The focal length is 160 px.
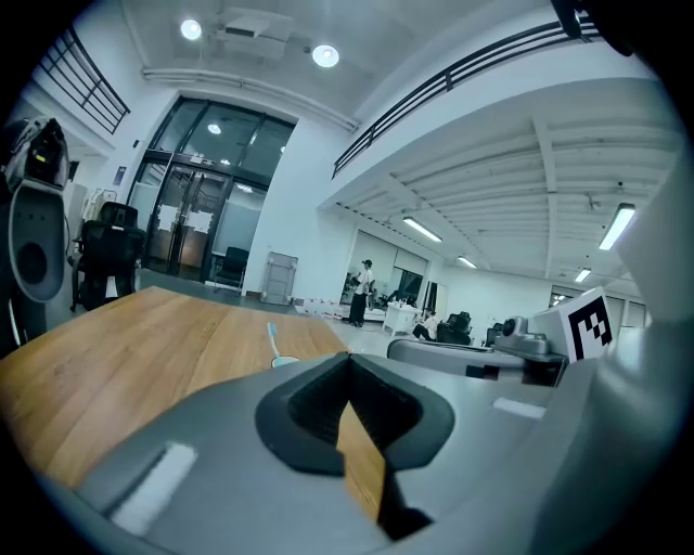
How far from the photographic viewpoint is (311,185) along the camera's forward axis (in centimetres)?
358.7

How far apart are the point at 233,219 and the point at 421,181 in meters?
3.891

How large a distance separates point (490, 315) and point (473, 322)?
619 mm

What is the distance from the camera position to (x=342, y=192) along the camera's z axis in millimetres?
2655

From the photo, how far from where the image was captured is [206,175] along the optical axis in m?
2.703

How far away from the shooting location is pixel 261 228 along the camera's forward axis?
325.5 cm

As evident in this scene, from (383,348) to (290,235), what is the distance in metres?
3.166

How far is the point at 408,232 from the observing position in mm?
4434

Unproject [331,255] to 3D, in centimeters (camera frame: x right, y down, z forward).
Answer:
(-37.3, -50.2, 403.6)

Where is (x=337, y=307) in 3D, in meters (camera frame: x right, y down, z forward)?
(-0.215, 0.818, 4.103)

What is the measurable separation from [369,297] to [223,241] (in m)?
3.826

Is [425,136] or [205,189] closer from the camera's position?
[425,136]

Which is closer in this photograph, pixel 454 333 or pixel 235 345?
pixel 235 345

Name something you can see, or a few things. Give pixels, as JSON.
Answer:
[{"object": "toothbrush", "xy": [272, 333]}]

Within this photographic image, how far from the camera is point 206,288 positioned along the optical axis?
2.888m

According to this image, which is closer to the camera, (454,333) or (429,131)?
(429,131)

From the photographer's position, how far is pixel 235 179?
3068 millimetres

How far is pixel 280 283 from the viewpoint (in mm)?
3479
